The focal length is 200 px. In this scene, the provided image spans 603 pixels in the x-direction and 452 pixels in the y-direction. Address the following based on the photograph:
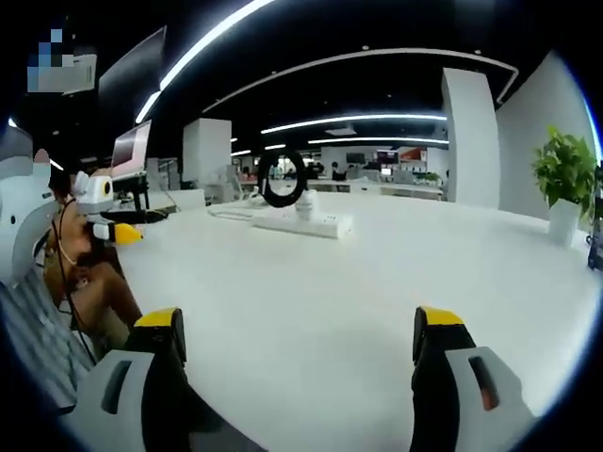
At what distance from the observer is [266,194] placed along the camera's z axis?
0.30 m

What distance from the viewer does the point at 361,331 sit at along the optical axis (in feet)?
0.42

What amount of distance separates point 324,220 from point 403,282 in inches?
7.54

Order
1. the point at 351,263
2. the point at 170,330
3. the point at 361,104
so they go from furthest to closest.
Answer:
the point at 361,104 → the point at 351,263 → the point at 170,330

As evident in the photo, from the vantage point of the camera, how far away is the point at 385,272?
8.43 inches

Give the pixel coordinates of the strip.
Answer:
(301, 222)

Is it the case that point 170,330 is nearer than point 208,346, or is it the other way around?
point 170,330

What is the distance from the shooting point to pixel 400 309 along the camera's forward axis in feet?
0.48

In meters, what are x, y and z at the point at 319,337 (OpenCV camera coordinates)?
(0.014, 0.079, 0.126)

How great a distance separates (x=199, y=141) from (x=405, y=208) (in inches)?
202.46

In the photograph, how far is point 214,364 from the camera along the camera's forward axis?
3.78 inches

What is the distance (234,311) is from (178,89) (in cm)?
447.1

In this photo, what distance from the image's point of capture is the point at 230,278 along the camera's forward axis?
0.21 m

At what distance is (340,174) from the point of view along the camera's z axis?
10.891ft

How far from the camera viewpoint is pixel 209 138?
4.53 meters

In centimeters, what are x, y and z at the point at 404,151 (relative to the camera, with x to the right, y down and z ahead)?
(287.8, -205.9, 466.4)

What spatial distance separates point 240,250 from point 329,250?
0.440 ft

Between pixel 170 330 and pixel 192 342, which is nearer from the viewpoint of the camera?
pixel 170 330
